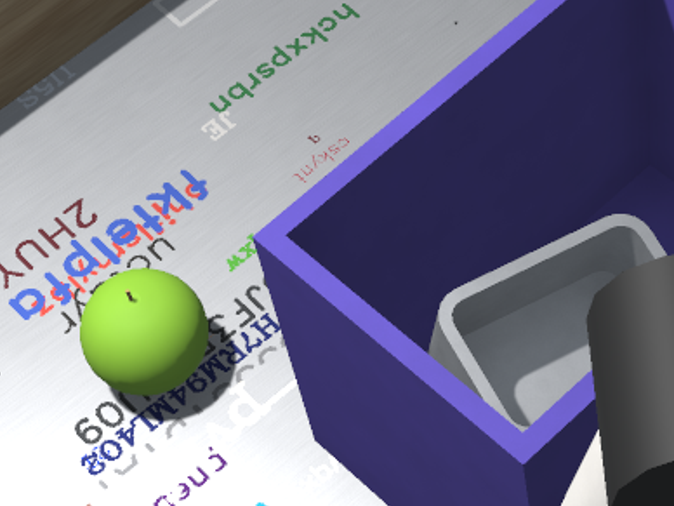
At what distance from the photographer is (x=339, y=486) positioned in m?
1.268

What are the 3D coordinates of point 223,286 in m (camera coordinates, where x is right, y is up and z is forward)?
(-0.074, -0.021, 1.363)

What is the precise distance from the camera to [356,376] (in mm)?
1128

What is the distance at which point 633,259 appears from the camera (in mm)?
1205

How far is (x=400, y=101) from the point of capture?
1.428m

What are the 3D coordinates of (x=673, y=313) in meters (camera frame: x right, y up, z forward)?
(0.131, -0.024, 0.814)

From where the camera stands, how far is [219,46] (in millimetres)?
1478

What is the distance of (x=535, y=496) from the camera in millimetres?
1044

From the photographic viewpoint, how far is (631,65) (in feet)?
4.161

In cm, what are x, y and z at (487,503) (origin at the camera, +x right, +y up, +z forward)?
(7.9, -13.1, 109.7)

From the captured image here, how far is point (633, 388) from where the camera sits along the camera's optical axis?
809 mm

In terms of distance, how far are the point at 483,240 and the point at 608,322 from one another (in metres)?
0.431

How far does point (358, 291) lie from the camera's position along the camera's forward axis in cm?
119.5
